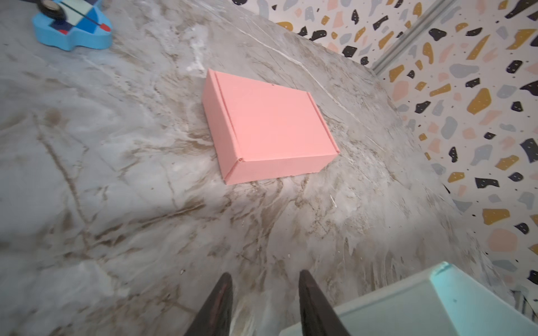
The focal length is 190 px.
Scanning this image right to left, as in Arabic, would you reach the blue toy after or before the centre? After.
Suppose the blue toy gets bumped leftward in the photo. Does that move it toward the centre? No.
